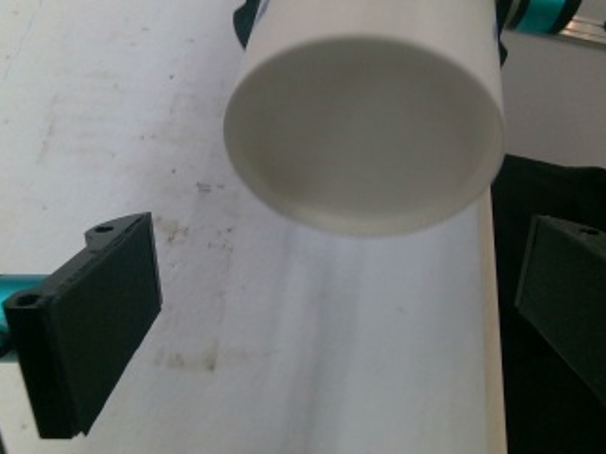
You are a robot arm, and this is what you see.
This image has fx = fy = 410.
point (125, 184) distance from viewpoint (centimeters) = 23.6
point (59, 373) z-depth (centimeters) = 6.6
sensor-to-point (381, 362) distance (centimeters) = 21.2
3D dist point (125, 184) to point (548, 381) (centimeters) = 35.6
